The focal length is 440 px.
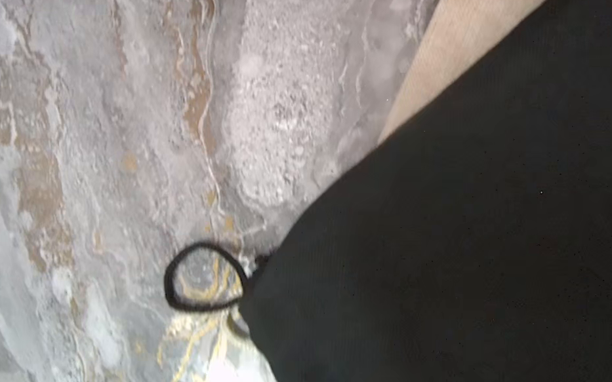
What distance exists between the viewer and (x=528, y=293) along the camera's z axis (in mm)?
156

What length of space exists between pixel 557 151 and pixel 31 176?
0.250 metres

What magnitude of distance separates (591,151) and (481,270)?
0.057 metres

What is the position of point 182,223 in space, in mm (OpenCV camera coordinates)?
(-58, 15, 213)

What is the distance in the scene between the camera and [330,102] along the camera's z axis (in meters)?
0.200

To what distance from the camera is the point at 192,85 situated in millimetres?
221

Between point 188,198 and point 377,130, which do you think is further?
point 188,198

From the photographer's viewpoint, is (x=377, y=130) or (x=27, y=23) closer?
(x=377, y=130)

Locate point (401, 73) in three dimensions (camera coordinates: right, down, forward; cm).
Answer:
(4.3, -4.8, 19.3)

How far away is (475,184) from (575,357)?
68 mm

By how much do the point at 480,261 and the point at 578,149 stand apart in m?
0.052

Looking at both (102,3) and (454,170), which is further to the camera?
(102,3)

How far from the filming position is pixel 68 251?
229 millimetres

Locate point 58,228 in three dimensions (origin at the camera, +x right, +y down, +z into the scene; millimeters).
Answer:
(-124, 18, 232)

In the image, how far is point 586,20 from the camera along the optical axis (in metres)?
0.160

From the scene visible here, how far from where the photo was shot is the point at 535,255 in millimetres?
156

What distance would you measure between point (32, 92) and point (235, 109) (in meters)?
0.117

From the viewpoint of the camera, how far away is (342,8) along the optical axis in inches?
8.02

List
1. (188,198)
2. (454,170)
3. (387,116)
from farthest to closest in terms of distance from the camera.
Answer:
(188,198) > (387,116) > (454,170)

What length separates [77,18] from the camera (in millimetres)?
245

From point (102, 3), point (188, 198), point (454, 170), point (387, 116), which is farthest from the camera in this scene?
point (102, 3)

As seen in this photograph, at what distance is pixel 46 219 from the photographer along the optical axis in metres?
0.235
